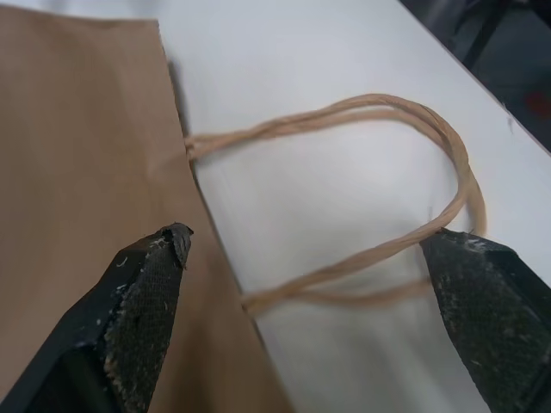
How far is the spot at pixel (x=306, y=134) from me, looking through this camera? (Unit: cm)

The camera is 13.3cm from the spot at pixel (x=306, y=134).

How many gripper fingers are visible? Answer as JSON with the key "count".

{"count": 2}

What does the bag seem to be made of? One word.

Paper

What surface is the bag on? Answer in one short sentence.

It is on a smooth white tabletop.

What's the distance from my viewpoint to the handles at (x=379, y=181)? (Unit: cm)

The handles at (x=379, y=181) sits about 12.0cm away.

